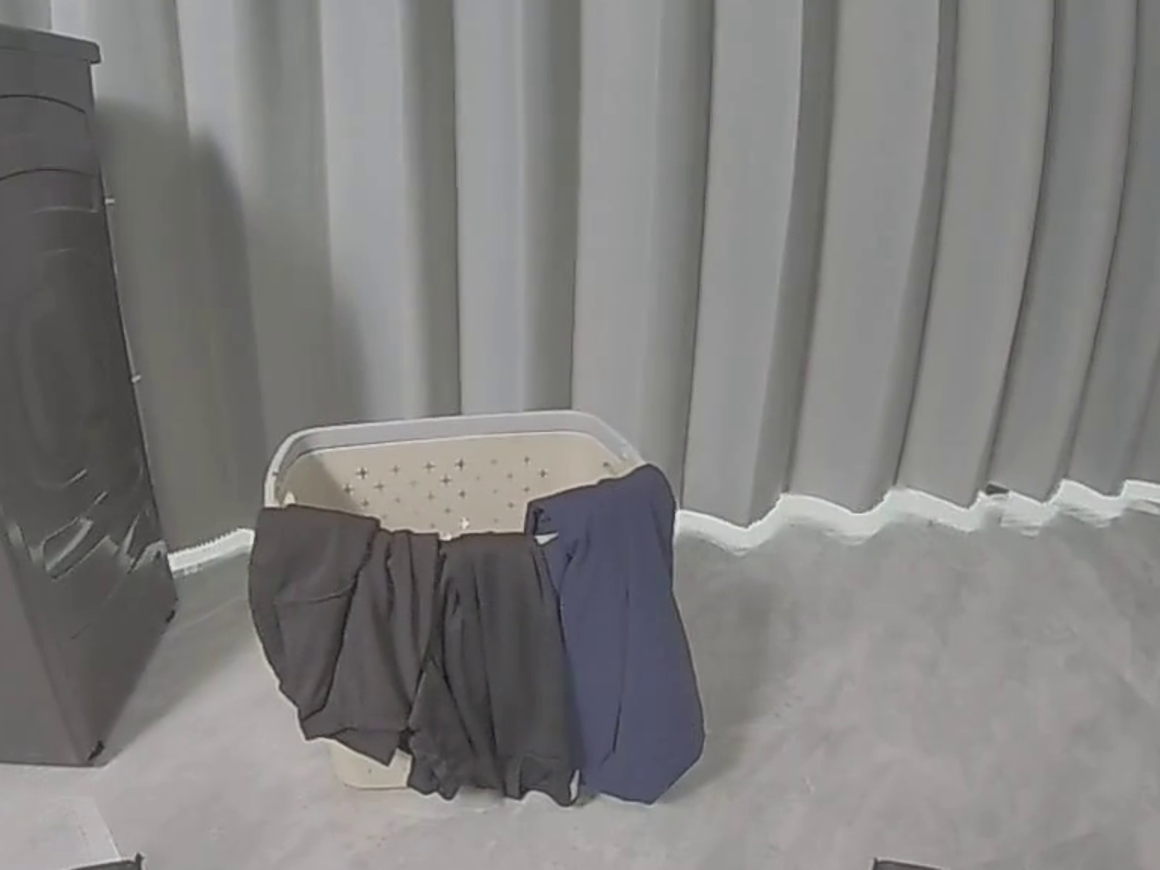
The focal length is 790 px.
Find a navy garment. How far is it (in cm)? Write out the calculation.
Position in the image: (612, 562)
Edge pixels: (567, 650), (682, 625)
Size in pixels = √((682 - 567)² + (650 - 625)²) = 118 px
Real size ≈ 11.4 cm
Depth = focal length × real size / size in pixels = 790 × 11.4 / 118 = 76.3 cm
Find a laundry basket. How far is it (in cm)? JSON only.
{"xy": [472, 473], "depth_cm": 97.4}
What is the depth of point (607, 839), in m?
0.79
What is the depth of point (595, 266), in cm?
122.3
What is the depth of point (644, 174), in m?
1.13
